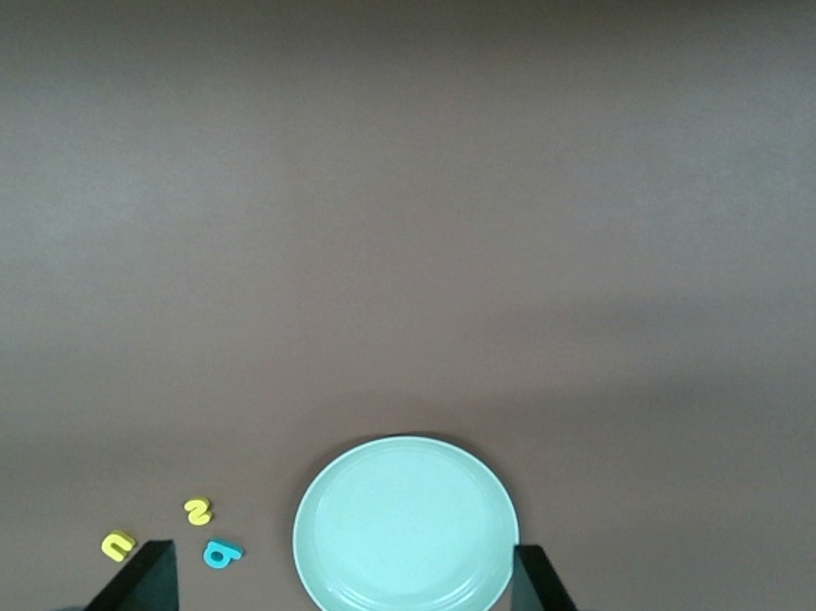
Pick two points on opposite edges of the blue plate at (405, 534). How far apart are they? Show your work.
Actual span ≈ 19.6 cm
Edge pixels: (294, 540), (517, 540)
Span in the image = 517 - 294 = 223 px
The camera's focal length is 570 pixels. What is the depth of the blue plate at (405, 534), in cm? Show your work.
Depth = focal length * actual span / span in the image = 570 * 19.6 / 223 = 50.1 cm
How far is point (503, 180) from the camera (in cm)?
46.6
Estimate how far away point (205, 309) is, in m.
0.485
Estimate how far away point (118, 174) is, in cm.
46.5
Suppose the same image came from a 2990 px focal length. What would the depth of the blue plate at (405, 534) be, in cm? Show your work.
Depth = focal length * actual span / span in the image = 2990 * 19.6 / 223 = 262.8 cm
